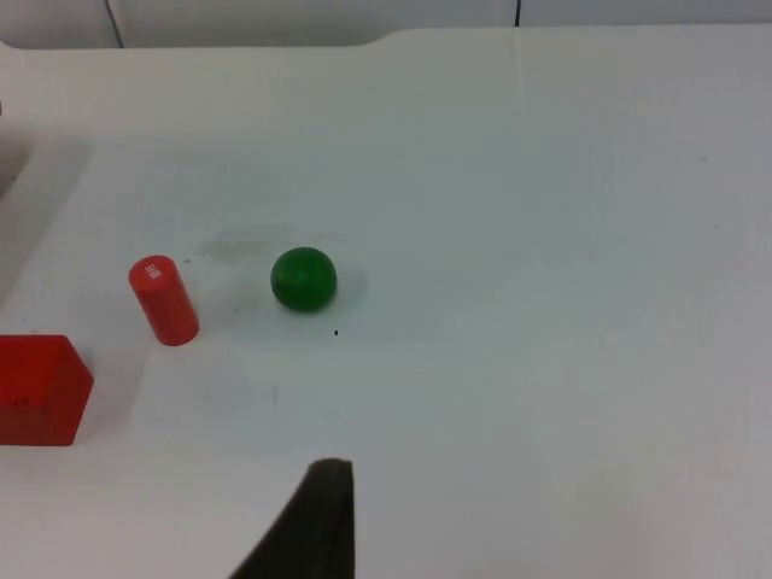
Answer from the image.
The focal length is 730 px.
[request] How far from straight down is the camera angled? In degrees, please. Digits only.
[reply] 41
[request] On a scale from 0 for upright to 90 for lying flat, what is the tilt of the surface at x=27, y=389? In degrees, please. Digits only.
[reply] 78
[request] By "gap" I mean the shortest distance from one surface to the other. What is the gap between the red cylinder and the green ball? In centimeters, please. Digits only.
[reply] 5
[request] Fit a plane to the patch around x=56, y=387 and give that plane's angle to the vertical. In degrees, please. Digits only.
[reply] 1
